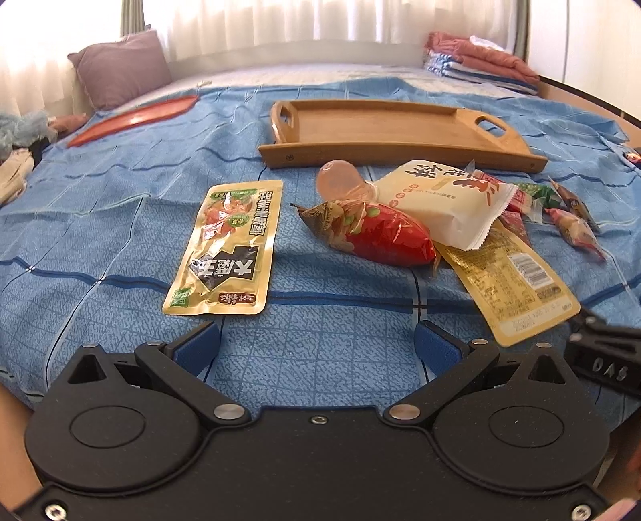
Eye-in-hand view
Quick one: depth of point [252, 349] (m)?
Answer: 0.137m
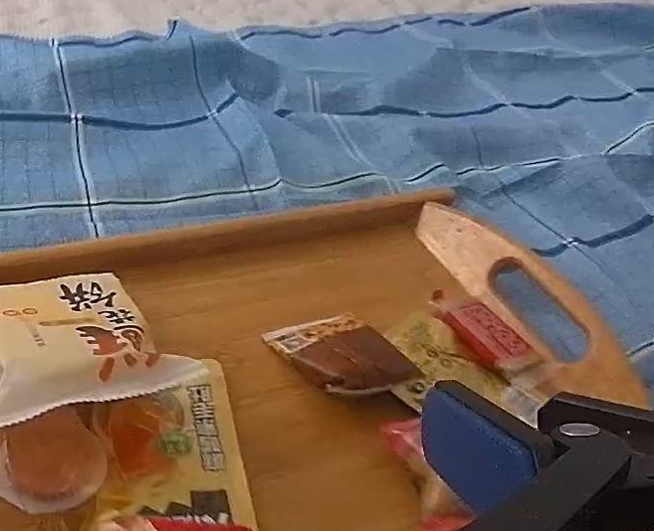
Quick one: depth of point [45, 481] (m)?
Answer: 0.275m
